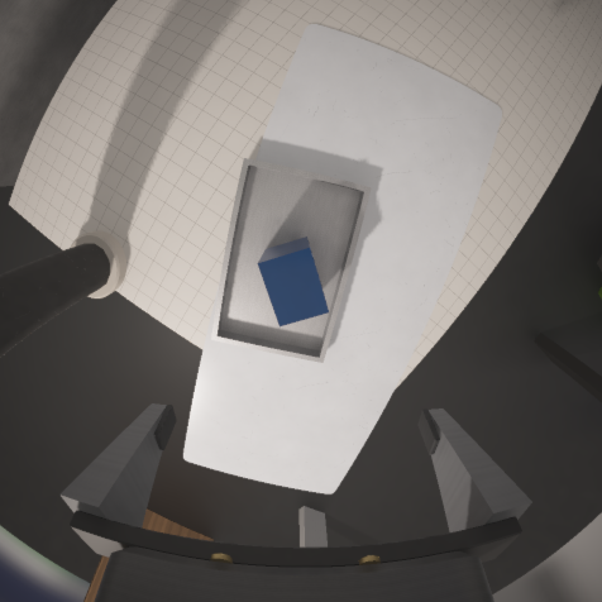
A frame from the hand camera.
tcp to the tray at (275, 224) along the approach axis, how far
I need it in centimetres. 29 cm.
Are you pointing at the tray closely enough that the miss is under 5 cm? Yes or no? Yes.
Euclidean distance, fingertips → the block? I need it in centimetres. 21 cm.
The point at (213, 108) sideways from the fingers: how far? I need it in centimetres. 10 cm to the left.
